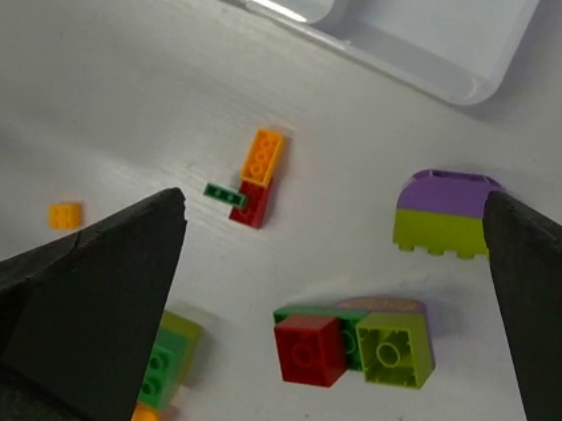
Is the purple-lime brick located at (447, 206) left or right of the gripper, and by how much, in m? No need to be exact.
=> Right 0.06 m.
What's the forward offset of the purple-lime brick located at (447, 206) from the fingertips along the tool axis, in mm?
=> Approx. 67 mm.
